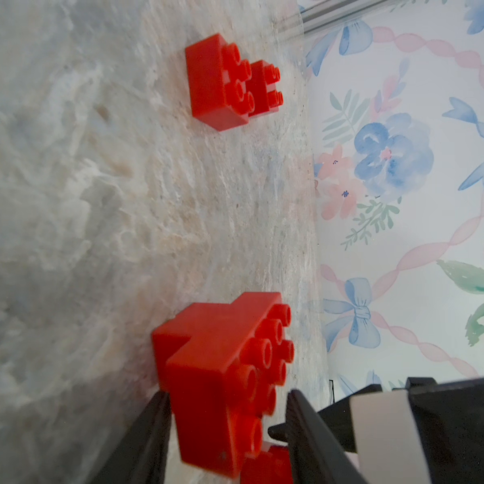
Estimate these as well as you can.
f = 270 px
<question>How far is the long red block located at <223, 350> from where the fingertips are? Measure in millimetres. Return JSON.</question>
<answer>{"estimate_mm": 24}</answer>
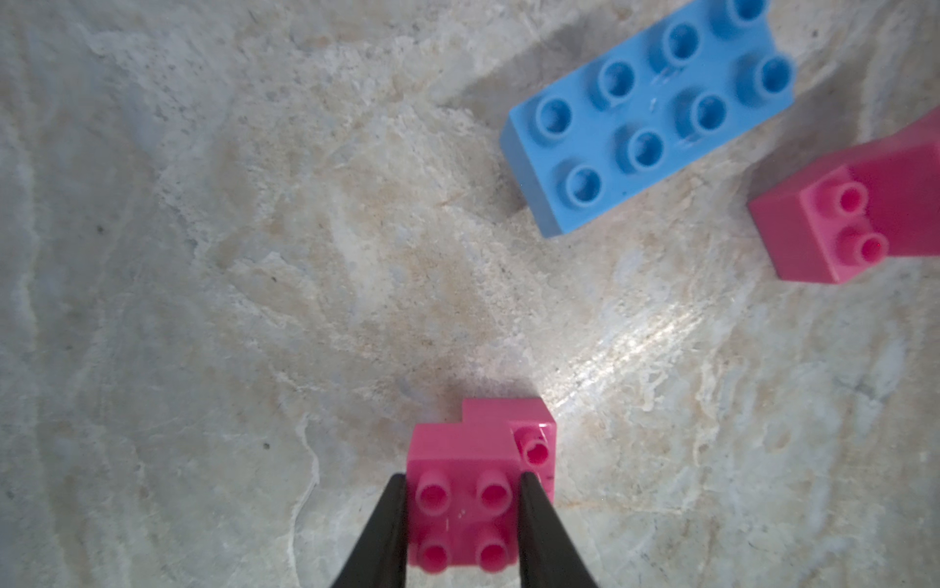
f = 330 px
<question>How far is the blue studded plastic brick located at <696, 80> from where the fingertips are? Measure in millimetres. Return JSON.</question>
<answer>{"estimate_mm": 115}</answer>
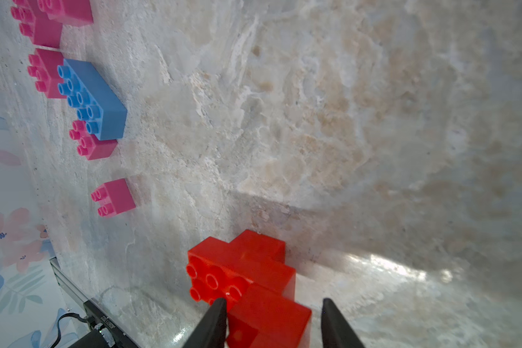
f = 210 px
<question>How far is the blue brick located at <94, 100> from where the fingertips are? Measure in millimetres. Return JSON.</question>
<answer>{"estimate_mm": 208}</answer>
